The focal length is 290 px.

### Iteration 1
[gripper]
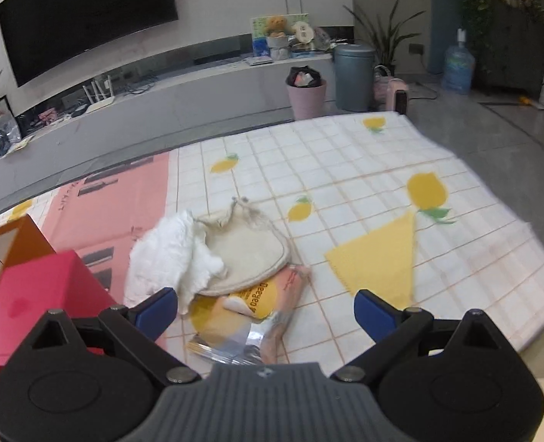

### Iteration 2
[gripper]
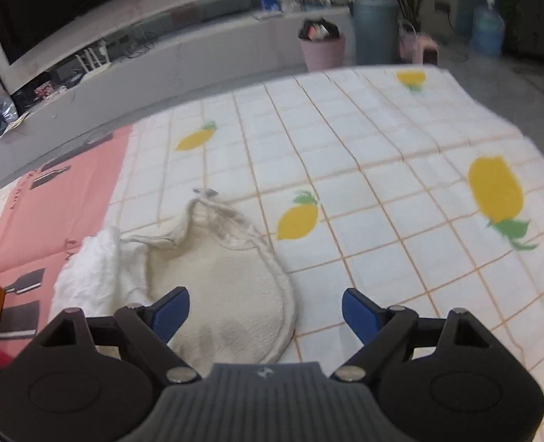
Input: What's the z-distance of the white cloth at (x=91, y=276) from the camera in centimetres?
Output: ~16.8 cm
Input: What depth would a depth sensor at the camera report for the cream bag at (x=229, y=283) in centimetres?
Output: ~20.3 cm
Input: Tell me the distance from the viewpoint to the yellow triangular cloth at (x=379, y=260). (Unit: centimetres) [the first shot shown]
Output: ~31.3 cm
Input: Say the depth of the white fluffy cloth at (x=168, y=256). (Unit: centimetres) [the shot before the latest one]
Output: ~29.5 cm
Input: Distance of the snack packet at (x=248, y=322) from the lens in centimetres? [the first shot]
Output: ~24.7 cm
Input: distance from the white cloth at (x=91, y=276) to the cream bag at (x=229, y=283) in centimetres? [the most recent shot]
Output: ~10.0 cm
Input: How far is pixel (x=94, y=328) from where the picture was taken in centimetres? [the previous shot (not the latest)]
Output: ~7.4 cm
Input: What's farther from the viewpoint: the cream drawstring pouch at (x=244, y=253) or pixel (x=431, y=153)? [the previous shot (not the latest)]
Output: pixel (x=431, y=153)
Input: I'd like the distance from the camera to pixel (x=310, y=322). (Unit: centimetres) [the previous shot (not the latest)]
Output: ~27.0 cm
